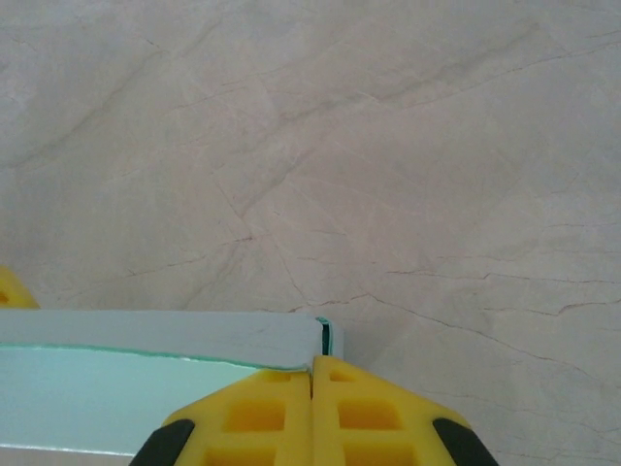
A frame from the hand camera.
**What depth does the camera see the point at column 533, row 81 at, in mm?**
It's roughly 200 mm from the lens.

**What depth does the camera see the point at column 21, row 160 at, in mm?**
It's roughly 347 mm from the lens.

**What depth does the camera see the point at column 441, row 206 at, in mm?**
It's roughly 205 mm from the lens.

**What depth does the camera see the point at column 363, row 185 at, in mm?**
It's roughly 223 mm from the lens.

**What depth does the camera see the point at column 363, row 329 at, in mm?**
It's roughly 207 mm from the lens.

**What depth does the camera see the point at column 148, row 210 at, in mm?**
It's roughly 279 mm from the lens.

